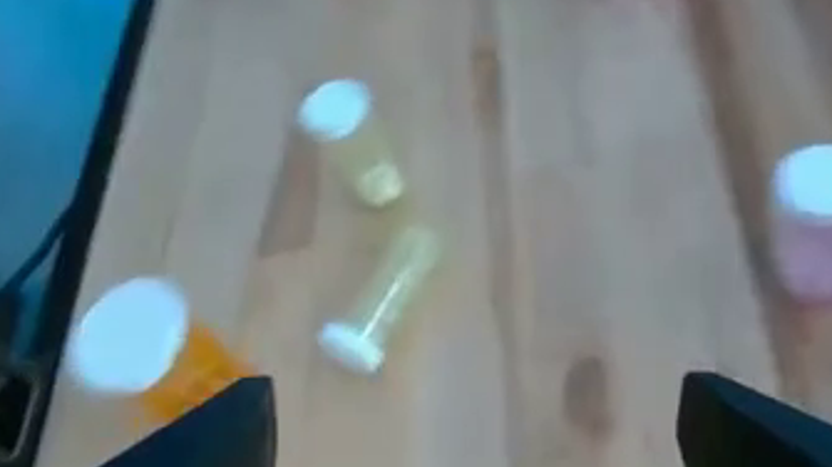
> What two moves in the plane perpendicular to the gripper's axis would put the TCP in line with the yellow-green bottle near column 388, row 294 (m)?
left 0.021 and down 0.071
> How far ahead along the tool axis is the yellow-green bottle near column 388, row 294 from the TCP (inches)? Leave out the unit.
8.4
